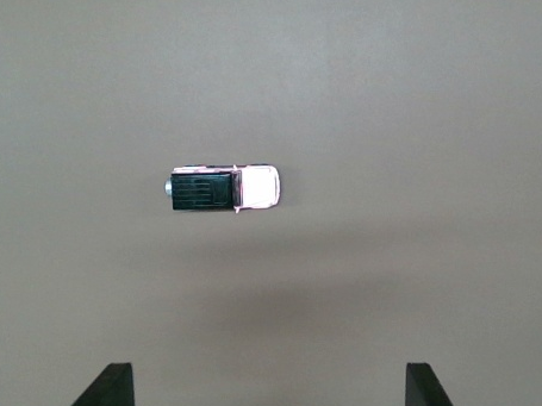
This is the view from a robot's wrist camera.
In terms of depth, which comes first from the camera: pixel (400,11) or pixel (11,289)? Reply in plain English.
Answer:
Should be pixel (400,11).
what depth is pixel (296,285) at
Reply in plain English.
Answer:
Roughly 59 cm.
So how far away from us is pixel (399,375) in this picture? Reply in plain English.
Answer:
That's 60 cm.
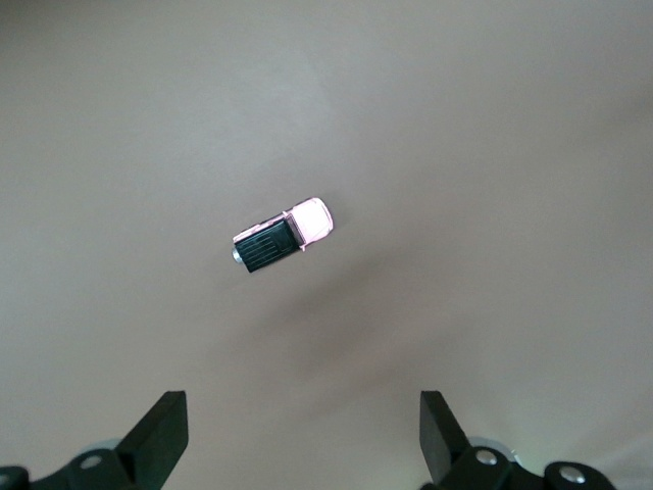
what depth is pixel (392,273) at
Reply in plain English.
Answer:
Roughly 55 cm.
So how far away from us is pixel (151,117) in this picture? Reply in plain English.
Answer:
That's 49 cm.
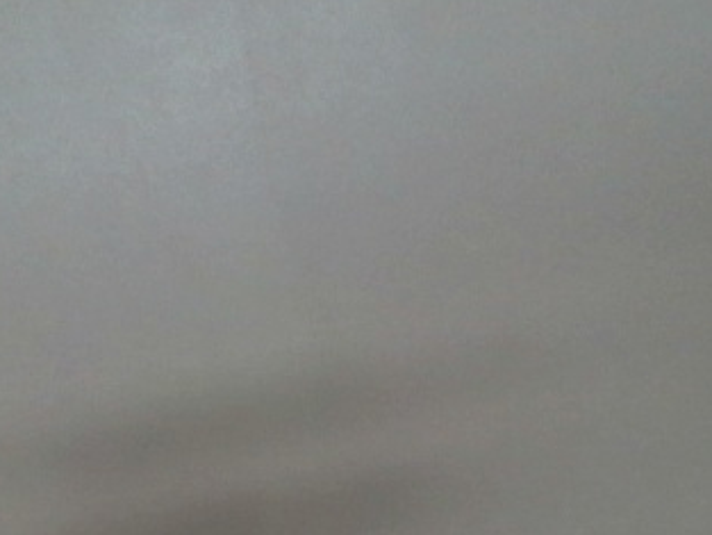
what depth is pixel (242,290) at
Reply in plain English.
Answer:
Roughly 54 cm.
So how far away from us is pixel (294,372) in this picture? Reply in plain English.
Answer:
That's 54 cm.
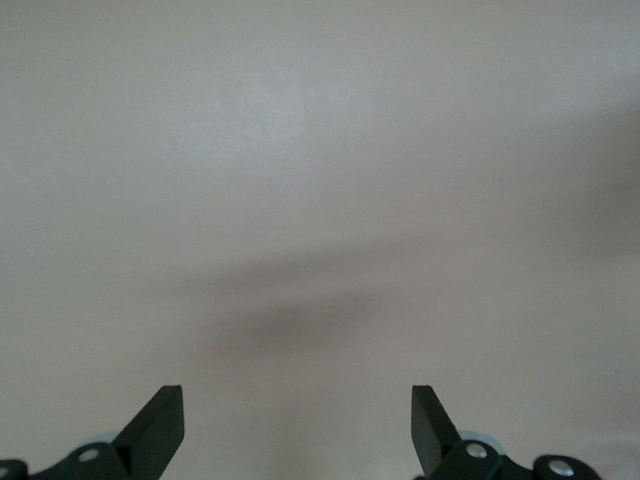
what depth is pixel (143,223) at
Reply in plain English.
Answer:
Roughly 52 cm.
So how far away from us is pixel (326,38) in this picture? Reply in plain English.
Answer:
That's 50 cm.
